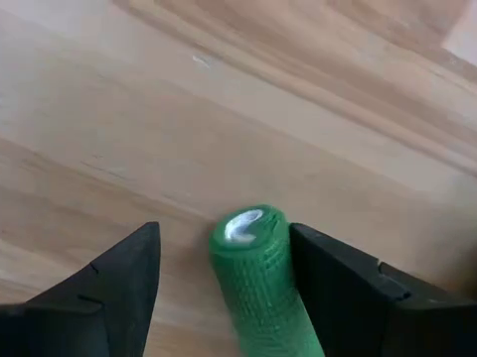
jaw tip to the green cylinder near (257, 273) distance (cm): 1.8
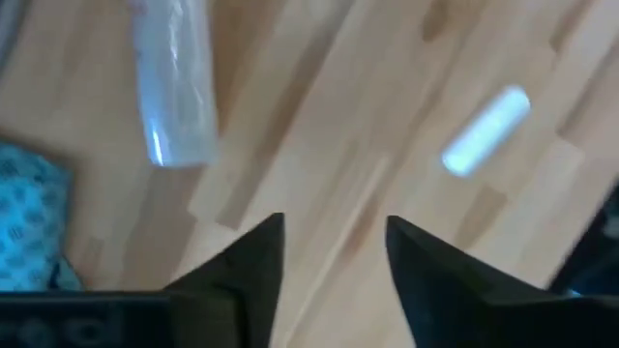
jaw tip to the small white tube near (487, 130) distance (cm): 20.9
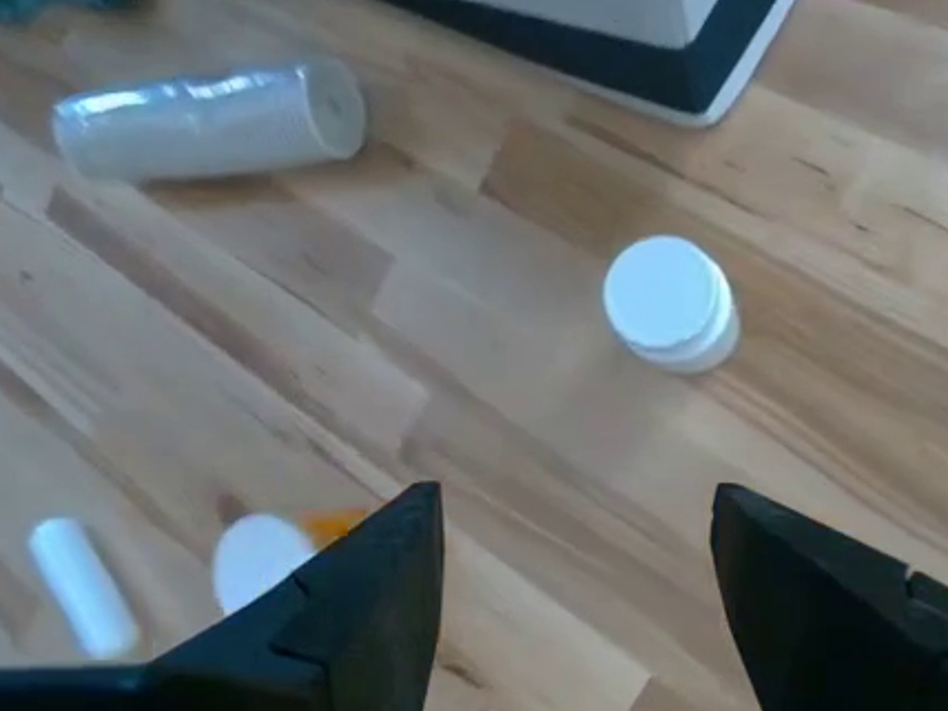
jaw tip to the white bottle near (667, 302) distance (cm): 12.9
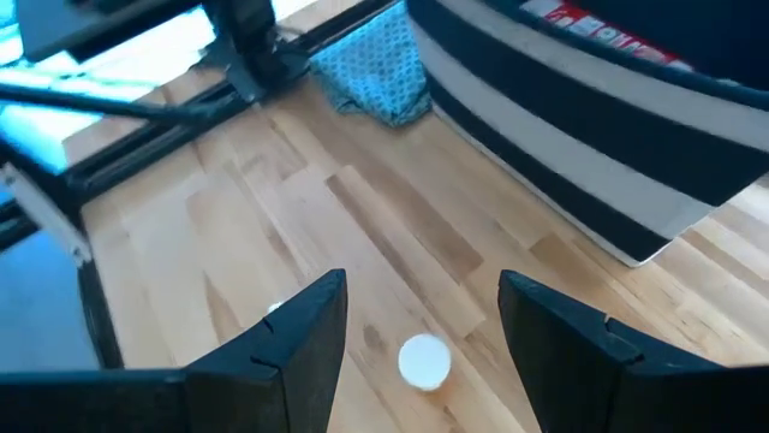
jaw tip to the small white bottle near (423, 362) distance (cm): 25.5
